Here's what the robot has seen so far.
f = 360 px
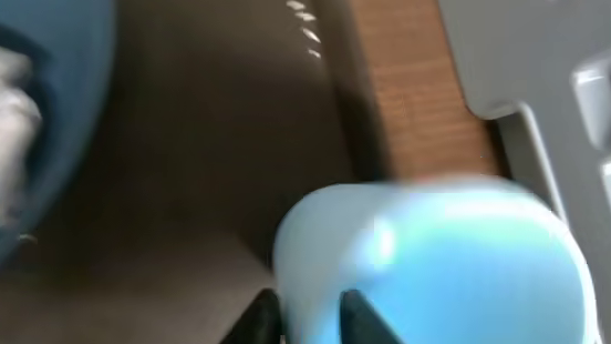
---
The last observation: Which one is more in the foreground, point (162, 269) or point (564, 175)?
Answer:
Point (162, 269).
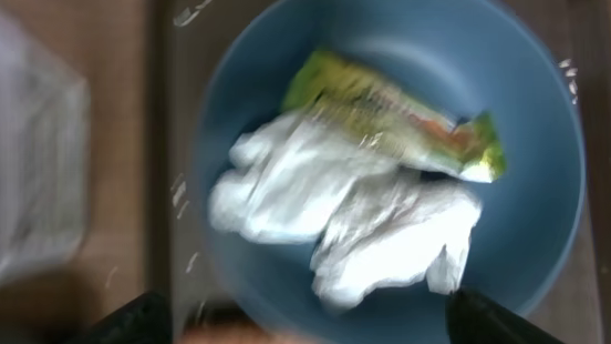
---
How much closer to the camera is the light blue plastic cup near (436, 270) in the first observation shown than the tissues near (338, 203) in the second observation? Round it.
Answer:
9 cm.
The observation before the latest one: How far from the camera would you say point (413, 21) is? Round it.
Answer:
Roughly 21 cm.
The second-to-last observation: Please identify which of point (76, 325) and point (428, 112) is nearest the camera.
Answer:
Point (76, 325).
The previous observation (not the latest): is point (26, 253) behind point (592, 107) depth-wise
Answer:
Nope.
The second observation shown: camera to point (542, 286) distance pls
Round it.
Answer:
Roughly 18 cm.
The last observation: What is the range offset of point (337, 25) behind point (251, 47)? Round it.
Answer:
Roughly 3 cm.
